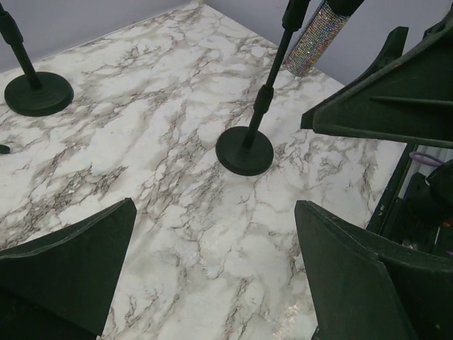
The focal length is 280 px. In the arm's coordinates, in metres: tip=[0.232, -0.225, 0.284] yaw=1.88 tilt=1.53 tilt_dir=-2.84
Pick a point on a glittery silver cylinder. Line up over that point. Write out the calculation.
Glittery silver cylinder: at (324, 25)
Where the gripper would land: (190, 310)
Error right in the picture ≈ 0.121 m
Error up in the picture ≈ 0.256 m
Picture right, in the arm's axes = (cos(yaw), sin(yaw)) = (cos(1.88), sin(1.88)) = (-0.304, 0.953)
Picture up, in the arm's axes = (-sin(yaw), cos(yaw)) = (-0.953, -0.304)
Move = error right × picture right + error up × picture up = 0.121 × (-0.304, 0.953) + 0.256 × (-0.953, -0.304) = (-0.281, 0.037) m
Goal = tip + move = (0.232, -0.225) + (-0.281, 0.037) = (-0.049, -0.188) m
Length of the move = √((-0.281)² + 0.037²) = 0.283 m
Lined up before the move (within 0.02 m)? 0.283 ≥ 0.02, so no
